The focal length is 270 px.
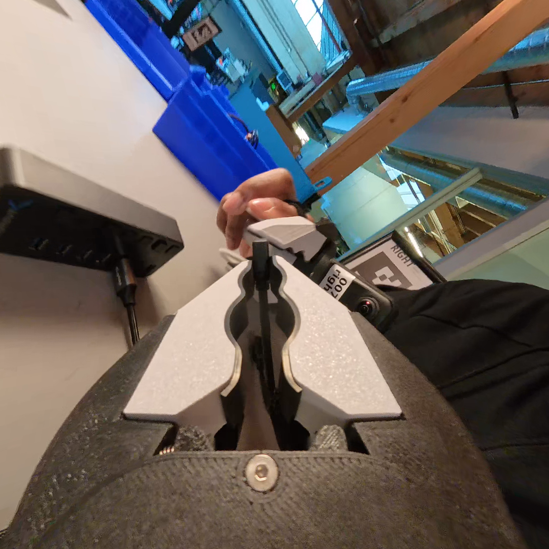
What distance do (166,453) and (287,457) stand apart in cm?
2.8

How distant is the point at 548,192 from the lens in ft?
7.71

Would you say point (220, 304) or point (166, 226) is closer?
point (220, 304)

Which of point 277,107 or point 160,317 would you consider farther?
point 277,107

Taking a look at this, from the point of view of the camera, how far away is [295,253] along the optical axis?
8.72 inches

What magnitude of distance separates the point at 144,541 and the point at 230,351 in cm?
4.5

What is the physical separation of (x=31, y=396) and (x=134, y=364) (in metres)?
0.09

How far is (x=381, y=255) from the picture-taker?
0.84 meters

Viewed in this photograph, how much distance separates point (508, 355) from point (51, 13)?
0.71 metres

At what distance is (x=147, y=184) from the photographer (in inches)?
12.44

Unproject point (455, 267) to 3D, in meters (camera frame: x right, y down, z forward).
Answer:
(1.407, -0.042, 2.227)

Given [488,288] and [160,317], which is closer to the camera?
[160,317]

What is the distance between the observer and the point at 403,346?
364mm

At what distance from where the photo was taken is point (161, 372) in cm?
7.2

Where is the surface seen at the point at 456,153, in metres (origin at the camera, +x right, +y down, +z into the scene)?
(2.067, -1.367, 3.342)

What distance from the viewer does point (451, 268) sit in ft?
7.36

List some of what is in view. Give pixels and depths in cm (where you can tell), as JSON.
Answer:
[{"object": "white table", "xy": [23, 86], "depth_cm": 23.3}, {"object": "black USB hub", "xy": [69, 216], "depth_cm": 13.9}, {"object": "USB cable", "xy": [260, 259]}, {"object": "dark sleeve", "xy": [464, 350], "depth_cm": 32.7}]

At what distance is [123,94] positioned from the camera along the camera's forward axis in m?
0.42
